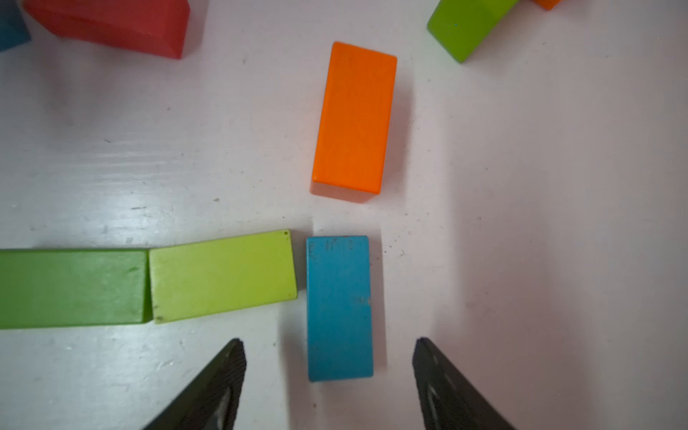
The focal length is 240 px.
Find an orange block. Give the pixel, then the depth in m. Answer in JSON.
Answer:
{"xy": [353, 119], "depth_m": 0.102}

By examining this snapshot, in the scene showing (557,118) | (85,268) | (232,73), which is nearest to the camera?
(85,268)

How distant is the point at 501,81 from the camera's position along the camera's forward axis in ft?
0.482

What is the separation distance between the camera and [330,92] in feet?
0.334

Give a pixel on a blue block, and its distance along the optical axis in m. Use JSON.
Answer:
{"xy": [339, 305], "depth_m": 0.109}

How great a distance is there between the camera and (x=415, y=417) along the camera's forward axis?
0.122m

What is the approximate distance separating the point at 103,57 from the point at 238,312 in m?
0.137

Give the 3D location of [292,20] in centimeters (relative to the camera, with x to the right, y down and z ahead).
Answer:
(-2.2, -10.1, 13.4)

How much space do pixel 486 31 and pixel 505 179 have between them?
0.074 m

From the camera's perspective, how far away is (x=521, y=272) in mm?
137

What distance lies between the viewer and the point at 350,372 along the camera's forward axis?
4.20 inches

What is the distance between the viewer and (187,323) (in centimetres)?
11.4

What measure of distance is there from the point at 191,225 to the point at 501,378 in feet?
0.585

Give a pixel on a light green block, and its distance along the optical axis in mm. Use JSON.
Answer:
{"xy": [223, 275], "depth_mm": 104}

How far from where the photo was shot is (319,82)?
0.132 metres

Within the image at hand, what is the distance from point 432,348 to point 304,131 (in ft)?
0.355

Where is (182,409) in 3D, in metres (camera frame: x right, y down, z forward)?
(-0.039, 0.047, 0.062)

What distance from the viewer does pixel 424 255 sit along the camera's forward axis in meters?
0.131

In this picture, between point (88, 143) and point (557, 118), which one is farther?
point (557, 118)

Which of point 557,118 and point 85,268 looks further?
point 557,118
